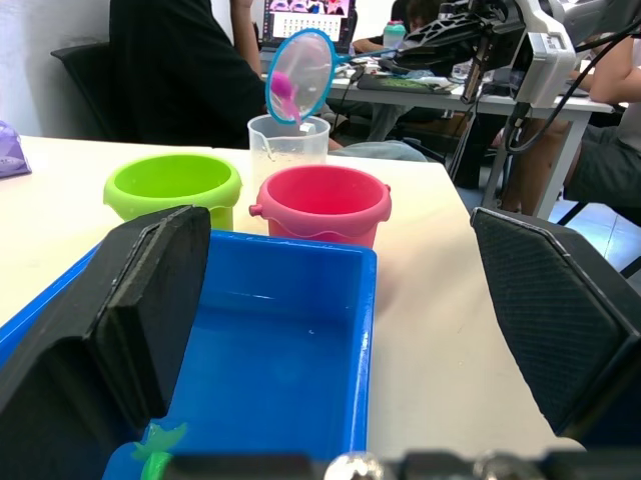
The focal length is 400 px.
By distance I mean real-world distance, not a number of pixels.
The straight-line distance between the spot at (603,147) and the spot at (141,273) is 61in.
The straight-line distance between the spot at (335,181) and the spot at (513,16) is 8in.
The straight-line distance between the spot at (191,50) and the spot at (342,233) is 28in.
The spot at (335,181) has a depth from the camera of 15in.
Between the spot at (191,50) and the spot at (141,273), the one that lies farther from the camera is the spot at (191,50).
